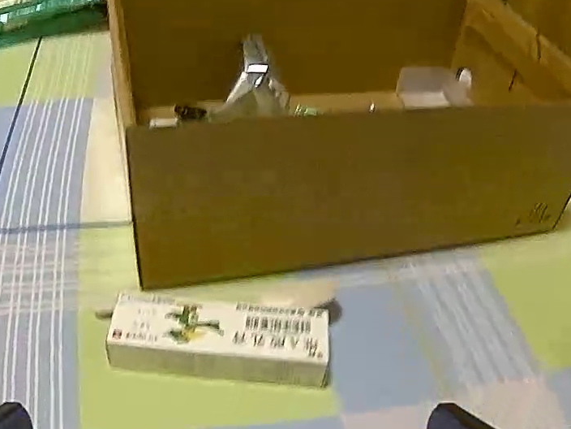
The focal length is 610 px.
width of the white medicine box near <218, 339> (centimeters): 4
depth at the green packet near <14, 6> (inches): 23
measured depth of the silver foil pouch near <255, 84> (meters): 0.42
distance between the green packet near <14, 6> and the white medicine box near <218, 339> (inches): 18
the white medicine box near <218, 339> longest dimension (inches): 5
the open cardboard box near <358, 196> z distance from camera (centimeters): 37
